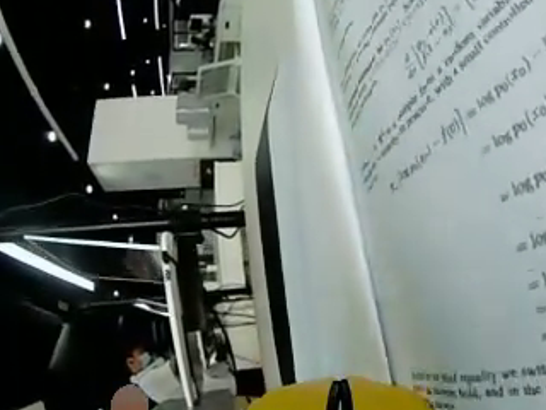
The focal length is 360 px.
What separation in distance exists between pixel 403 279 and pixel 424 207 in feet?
0.077

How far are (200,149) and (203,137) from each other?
0.148 m

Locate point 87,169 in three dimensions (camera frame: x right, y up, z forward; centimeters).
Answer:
(-249.2, 48.4, 435.7)

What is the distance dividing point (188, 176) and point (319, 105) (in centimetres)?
443.7

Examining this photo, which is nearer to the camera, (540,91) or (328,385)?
(540,91)

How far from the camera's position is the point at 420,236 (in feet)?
0.274

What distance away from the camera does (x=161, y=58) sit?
527.0 cm

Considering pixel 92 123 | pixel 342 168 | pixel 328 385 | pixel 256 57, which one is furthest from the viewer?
pixel 92 123

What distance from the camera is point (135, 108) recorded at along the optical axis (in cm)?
430.5

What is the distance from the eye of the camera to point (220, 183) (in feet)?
6.497

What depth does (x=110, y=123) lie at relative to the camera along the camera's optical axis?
429.8cm

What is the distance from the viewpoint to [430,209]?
0.255 ft

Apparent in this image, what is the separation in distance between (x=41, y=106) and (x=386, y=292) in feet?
13.371

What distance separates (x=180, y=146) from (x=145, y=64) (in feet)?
6.926

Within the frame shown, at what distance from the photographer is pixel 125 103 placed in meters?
4.338

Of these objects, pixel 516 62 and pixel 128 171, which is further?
pixel 128 171

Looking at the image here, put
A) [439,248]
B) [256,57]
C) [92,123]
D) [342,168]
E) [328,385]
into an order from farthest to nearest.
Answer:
[92,123], [256,57], [342,168], [328,385], [439,248]

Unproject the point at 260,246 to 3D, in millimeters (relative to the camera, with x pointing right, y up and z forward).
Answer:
(-16, -50, 430)

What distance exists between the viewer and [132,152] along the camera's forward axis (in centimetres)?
418.1

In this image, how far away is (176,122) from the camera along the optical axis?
3.873 meters

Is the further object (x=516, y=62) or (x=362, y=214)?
(x=362, y=214)

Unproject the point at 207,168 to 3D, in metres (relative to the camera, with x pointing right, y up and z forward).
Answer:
(-0.801, 0.444, 4.311)

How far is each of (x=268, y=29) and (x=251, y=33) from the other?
0.197 meters
